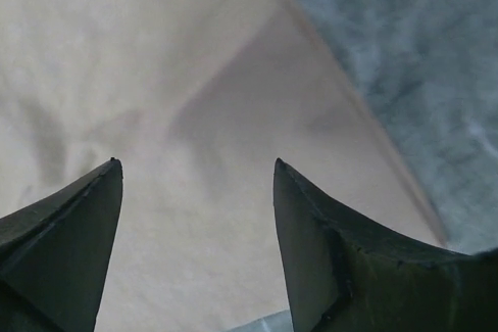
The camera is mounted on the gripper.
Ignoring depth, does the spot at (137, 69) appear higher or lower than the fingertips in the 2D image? higher
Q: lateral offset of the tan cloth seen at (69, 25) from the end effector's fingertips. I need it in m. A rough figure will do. left by 0.06 m
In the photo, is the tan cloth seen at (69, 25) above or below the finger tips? above
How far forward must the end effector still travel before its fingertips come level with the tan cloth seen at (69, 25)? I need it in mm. around 65 mm
